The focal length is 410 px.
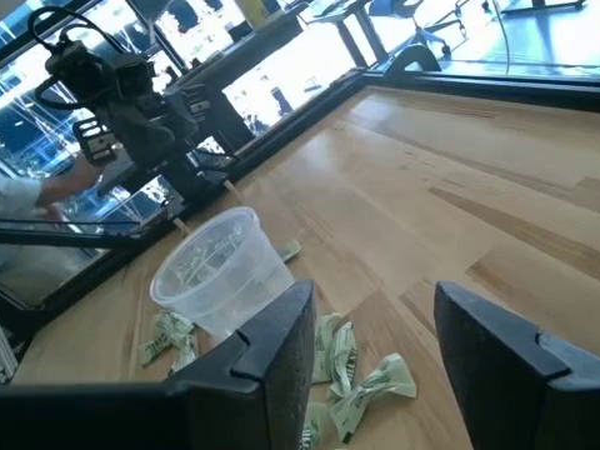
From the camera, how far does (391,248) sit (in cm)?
34.4

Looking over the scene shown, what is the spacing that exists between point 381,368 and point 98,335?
457 millimetres

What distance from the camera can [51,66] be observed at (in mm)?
545

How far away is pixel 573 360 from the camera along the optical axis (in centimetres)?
6.0

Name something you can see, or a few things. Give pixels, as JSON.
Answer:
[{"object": "cup", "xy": [213, 271]}]

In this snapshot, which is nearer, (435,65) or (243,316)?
(243,316)

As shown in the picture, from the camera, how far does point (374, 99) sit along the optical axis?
65.0cm

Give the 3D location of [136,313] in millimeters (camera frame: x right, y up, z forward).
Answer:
(-212, -115, 552)

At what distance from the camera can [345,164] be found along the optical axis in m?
0.527

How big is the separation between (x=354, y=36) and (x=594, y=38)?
52.03 inches

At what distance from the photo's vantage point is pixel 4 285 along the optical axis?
2.275 feet

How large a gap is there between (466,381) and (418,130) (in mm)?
441

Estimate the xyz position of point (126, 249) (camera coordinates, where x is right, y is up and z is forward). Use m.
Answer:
(-0.299, -0.042, 0.736)

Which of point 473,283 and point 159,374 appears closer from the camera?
point 473,283

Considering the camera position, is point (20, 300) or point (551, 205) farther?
point (20, 300)

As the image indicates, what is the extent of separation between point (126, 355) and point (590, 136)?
50.9cm

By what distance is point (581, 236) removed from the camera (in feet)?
0.792

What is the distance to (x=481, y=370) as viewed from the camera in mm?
75
